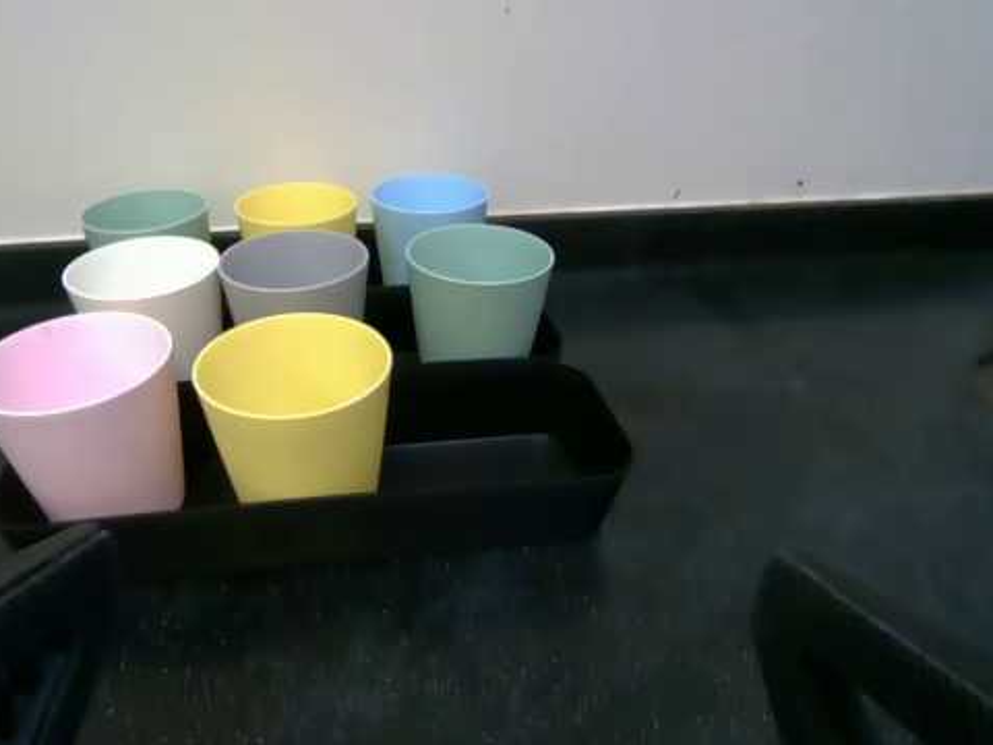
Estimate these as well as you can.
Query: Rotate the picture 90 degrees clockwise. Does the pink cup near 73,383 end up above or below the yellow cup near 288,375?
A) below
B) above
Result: B
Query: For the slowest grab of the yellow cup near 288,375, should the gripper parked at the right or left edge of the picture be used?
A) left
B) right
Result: B
